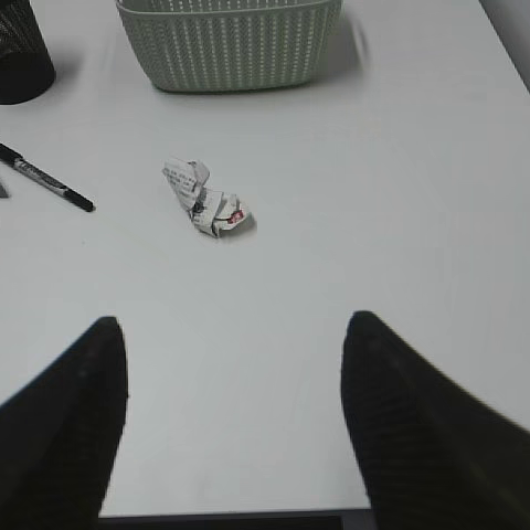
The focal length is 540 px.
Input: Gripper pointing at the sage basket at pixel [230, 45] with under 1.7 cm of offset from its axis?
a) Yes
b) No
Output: b)
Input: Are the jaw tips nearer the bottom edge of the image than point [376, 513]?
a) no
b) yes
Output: a)
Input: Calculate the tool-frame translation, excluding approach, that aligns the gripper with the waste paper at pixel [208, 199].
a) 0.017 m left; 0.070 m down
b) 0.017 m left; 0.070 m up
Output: a)
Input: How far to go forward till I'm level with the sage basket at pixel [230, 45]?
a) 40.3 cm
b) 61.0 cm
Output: a)
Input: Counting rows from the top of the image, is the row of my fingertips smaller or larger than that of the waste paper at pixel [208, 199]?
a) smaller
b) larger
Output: b)
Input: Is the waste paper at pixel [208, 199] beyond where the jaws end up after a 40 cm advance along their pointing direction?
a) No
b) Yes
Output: a)
